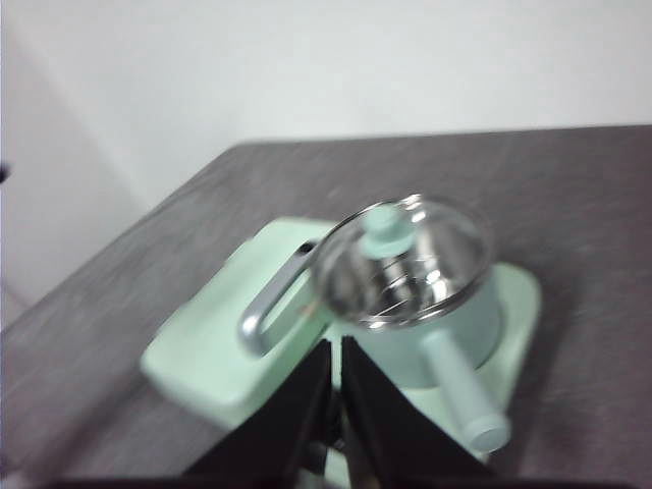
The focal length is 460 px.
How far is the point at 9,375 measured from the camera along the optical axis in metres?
0.684

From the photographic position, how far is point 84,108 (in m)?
1.435

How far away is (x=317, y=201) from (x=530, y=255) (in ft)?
1.226

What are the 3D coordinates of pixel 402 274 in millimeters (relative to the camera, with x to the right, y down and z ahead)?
(61, 28, 409)

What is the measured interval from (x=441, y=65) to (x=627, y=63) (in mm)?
264

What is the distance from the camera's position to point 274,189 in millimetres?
875

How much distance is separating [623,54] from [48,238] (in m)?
1.538

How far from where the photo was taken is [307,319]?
45.3cm

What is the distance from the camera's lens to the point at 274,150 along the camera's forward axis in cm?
102.9

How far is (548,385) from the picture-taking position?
40.8 centimetres

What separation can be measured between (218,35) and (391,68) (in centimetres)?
39.0

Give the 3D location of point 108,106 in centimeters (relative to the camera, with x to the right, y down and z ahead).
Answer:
(-66.1, -40.1, 135.2)

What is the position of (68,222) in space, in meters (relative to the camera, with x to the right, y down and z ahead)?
(-0.850, -0.066, 1.480)

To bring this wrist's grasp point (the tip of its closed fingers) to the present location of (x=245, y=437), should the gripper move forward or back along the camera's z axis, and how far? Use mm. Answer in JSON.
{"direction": "back", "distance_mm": 47}

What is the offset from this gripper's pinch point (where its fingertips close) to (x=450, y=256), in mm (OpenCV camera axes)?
(102, -18, 282)

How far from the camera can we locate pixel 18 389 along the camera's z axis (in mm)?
651

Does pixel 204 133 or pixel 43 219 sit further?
pixel 43 219

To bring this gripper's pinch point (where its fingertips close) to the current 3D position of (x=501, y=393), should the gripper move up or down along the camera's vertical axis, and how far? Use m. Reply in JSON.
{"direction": "down", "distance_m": 0.089}

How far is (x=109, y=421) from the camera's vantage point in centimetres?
54.8

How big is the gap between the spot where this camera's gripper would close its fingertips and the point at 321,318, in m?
0.344

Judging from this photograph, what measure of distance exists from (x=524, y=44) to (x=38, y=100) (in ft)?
4.394

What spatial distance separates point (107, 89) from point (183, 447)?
113.8 centimetres

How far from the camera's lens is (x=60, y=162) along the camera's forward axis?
1436mm

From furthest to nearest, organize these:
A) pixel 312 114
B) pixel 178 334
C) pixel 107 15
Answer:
pixel 107 15
pixel 312 114
pixel 178 334

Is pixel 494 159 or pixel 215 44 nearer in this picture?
pixel 494 159

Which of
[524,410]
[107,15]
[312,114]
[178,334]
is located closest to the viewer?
[524,410]

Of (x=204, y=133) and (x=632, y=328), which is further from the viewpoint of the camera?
(x=204, y=133)
